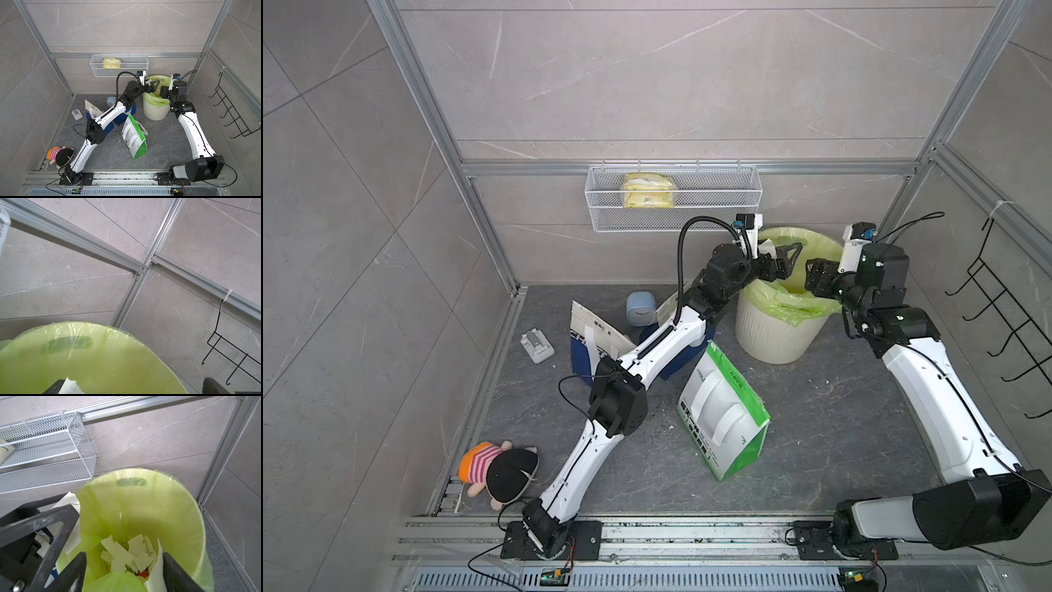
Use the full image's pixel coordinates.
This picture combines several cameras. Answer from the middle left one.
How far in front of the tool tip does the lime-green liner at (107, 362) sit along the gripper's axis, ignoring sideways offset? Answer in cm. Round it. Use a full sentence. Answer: The along-axis distance from the fingertips to the lime-green liner at (107, 362) works out to 15 centimetres.
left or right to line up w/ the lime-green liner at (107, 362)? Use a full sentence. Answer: To grasp the lime-green liner at (107, 362), the jaws have to slide left.
